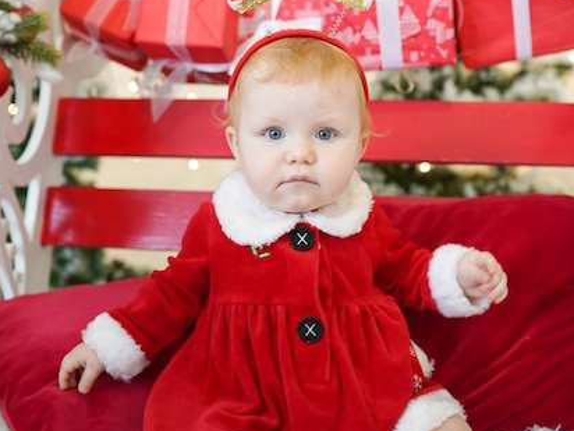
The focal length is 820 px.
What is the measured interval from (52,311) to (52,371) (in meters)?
0.14

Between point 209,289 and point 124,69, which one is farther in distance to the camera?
point 124,69

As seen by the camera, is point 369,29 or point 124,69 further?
point 124,69

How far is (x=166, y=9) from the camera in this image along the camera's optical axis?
4.89 ft

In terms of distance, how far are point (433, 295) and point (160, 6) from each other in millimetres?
746

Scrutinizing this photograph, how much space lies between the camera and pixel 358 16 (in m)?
1.48

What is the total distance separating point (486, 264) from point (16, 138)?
0.93 meters

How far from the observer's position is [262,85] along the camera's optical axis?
1072mm

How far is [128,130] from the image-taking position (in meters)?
1.64

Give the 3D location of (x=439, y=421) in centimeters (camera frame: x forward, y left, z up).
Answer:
(105, -20, -26)

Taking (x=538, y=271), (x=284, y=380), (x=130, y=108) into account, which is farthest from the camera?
(x=130, y=108)

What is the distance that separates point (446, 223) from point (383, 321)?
29 centimetres

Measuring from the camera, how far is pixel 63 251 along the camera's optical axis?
6.09 feet

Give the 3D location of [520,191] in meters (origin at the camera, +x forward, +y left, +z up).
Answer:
(1.77, -0.51, 0.05)

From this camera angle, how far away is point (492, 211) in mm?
1350

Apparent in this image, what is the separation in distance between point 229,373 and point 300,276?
0.17 metres

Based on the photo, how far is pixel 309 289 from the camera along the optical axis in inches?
42.7

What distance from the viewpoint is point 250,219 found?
1.12 meters

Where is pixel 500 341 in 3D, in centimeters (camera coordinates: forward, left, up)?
(125, -33, -19)

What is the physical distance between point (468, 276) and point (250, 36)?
2.19 feet

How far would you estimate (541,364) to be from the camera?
1219 millimetres

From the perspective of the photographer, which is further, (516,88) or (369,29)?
(516,88)

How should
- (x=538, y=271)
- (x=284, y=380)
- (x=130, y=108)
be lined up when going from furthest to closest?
(x=130, y=108)
(x=538, y=271)
(x=284, y=380)
